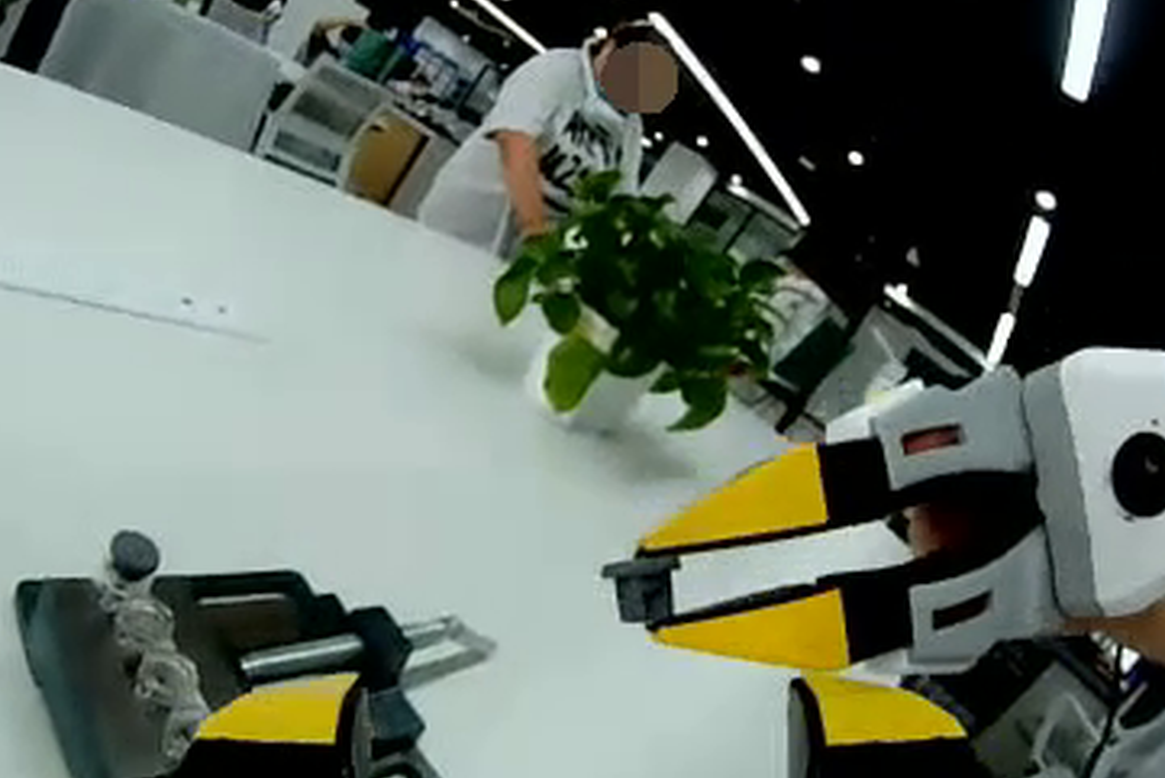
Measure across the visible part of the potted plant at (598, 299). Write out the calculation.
Physical size ≈ 30.4 cm
Endpoints: (517, 253), (730, 374)
Apparent size = √((730 − 517)² + (374 − 253)²) = 245 px
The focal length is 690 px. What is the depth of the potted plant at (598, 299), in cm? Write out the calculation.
Distance from the camera = focal length × physical size / apparent size = 690 × 30.4 / 245 = 85.6 cm
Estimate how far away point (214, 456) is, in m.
0.371
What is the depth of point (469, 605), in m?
0.412
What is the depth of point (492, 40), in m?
5.307
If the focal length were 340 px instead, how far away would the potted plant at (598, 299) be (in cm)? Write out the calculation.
Distance from the camera = focal length × physical size / apparent size = 340 × 30.4 / 245 = 42.2 cm
